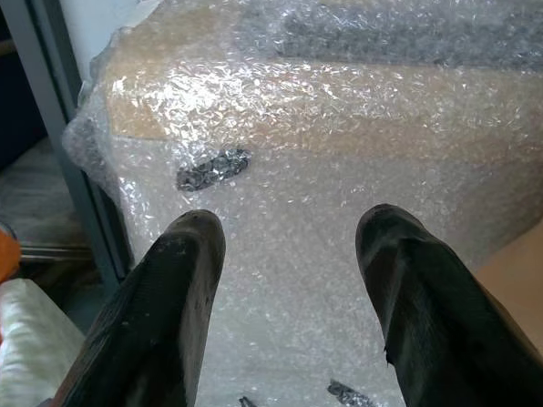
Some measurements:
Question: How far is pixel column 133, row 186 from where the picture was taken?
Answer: Roughly 24.4 cm.

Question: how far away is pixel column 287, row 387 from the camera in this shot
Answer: Roughly 29.9 cm.

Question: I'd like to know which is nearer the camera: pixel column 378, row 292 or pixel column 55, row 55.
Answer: Pixel column 378, row 292.

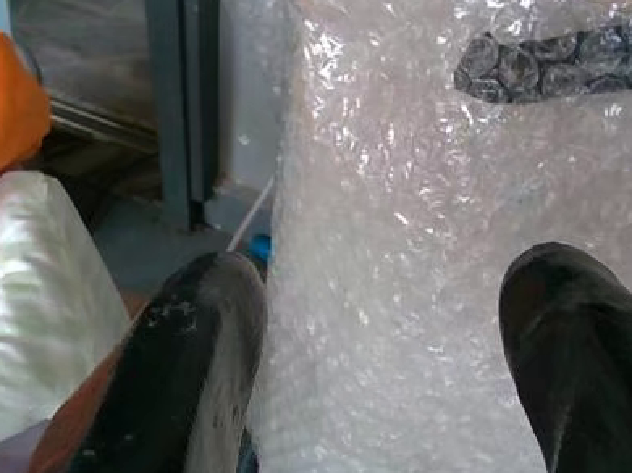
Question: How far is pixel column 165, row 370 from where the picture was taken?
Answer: Roughly 6.7 cm.

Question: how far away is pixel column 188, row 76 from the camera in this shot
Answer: Roughly 87.7 cm.

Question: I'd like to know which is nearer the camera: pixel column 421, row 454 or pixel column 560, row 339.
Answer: Pixel column 560, row 339.

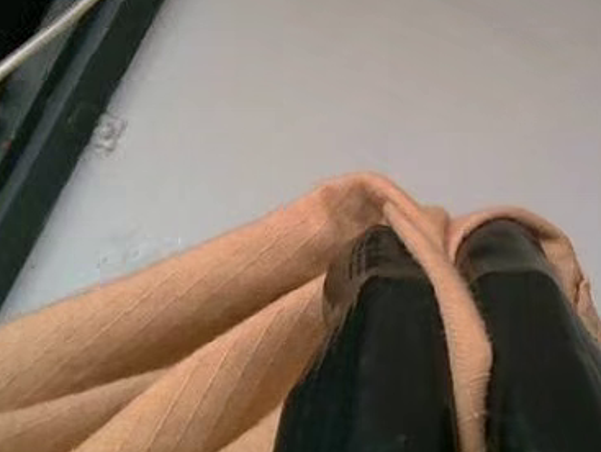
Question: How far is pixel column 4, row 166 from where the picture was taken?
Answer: Roughly 70.5 cm.

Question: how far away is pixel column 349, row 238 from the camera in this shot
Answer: Roughly 10.0 cm.

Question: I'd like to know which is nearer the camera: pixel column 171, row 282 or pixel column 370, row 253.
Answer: Pixel column 370, row 253.

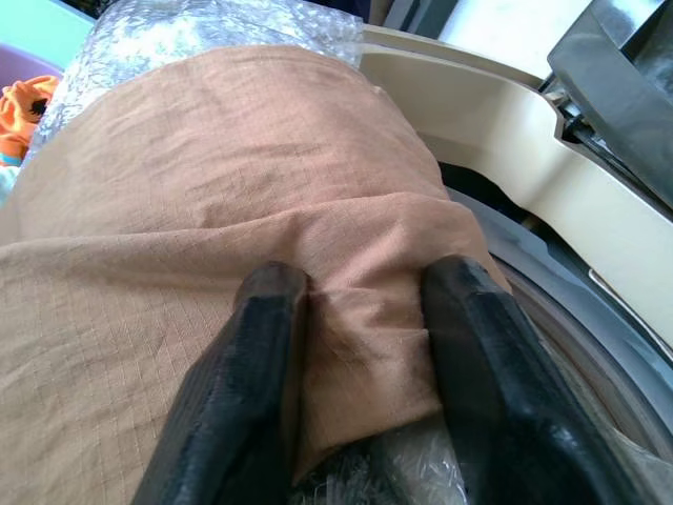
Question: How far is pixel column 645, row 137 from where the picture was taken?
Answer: Roughly 33.4 cm.

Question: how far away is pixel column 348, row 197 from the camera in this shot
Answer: Roughly 11.1 cm.

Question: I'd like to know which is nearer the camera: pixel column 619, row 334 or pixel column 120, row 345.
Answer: Pixel column 120, row 345.

